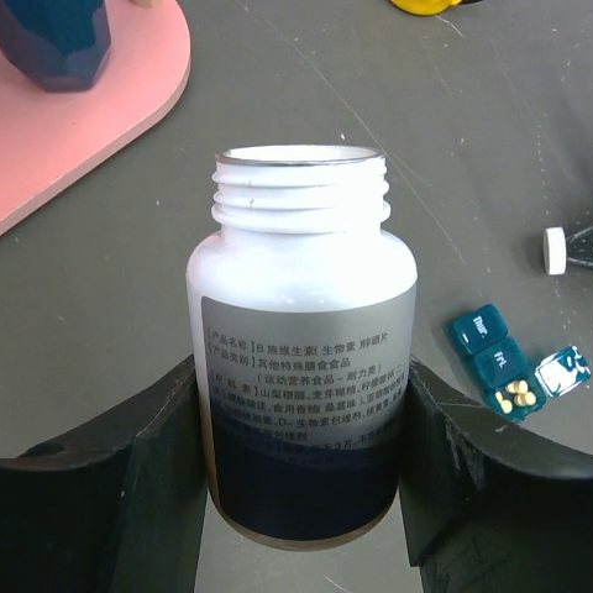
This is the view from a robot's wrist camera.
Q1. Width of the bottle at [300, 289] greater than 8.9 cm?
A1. no

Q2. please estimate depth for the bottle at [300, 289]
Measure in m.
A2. 0.087 m

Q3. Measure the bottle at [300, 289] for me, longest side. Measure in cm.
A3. 9.0 cm

